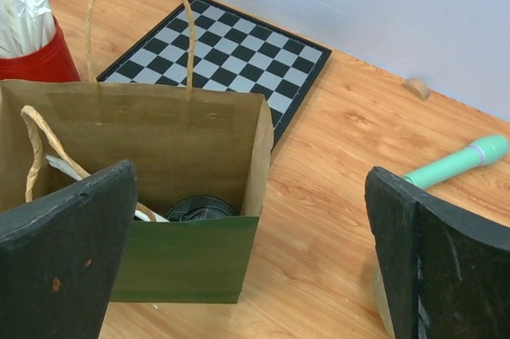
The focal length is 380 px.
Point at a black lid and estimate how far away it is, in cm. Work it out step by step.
Location: (199, 208)
Opposite edges: (169, 210), (228, 205)
Size in pixels = √((228 - 169)² + (210 - 205)²) = 59 px
True size ≈ 6.3 cm
Distance from the camera = focal length · true size / size in pixels = 380 · 6.3 / 59 = 40.6 cm
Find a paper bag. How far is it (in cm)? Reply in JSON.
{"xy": [192, 134], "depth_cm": 36.0}
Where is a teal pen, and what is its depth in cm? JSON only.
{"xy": [487, 148], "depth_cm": 61.9}
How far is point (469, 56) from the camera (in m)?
0.665
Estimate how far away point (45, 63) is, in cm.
49.3
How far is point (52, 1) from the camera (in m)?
0.766
